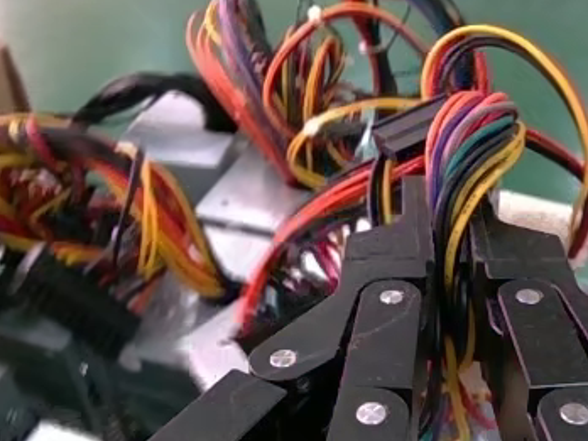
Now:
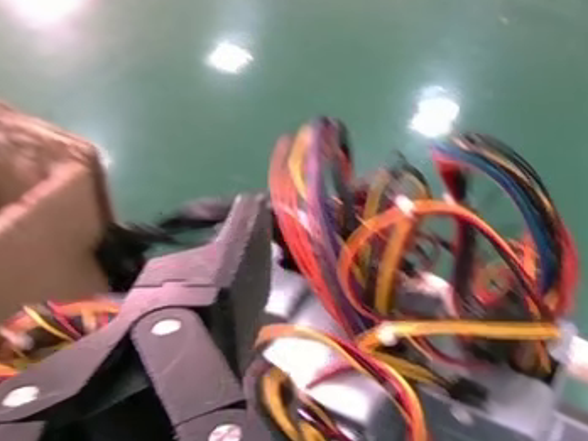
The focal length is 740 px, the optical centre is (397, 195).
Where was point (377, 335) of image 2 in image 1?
[305, 133]
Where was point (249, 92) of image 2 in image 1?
hidden
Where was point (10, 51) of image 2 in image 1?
out of view
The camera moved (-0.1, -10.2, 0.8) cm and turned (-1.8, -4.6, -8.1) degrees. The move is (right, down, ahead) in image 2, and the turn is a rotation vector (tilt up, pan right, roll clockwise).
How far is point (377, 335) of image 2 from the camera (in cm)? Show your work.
Match in image 1: (305, 133)
Lens distortion: small
With the camera's turn undone = (305, 133) rotated by (1.8, 4.6, 8.1) degrees = (376, 102)
Shift in y = 102 - 335 = -233 px
Pixels from centre = 102 - 195 = -93 px
Depth = (focal length · move down - pixels from centre · move ahead) / shift = (740 · (-10.2) - (-93) · 0.8) / (-233) = (-7548 - (-74.4)) / (-233) = -7473.6 / (-233) = 32.1 cm
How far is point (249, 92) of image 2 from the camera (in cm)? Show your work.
Match in image 1: hidden, so can't triangulate
Depth ≈ 236.9 cm
